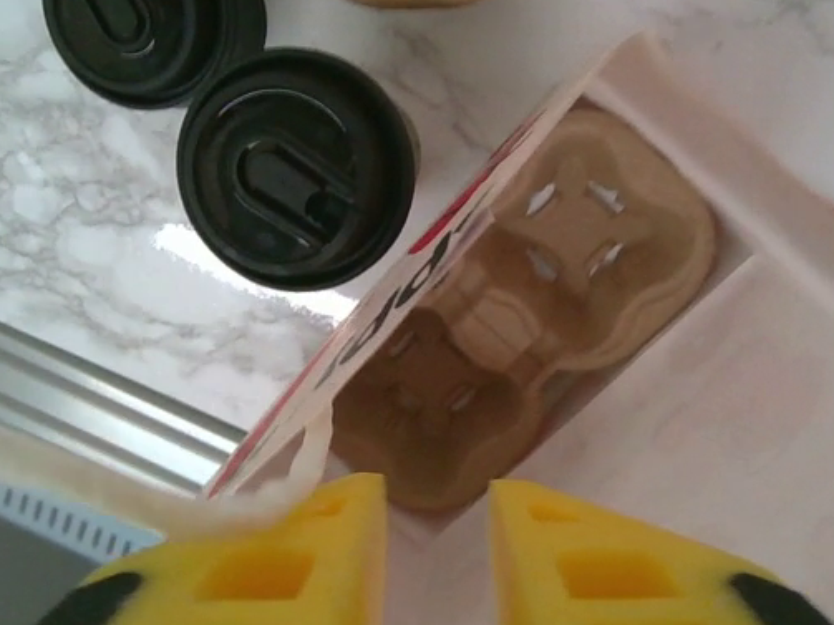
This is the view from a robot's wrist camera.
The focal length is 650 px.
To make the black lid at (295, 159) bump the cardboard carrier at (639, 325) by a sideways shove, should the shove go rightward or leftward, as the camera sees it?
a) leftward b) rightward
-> b)
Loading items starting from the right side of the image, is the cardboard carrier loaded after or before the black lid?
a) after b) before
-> b)
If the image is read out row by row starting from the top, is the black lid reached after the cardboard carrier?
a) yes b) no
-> b)
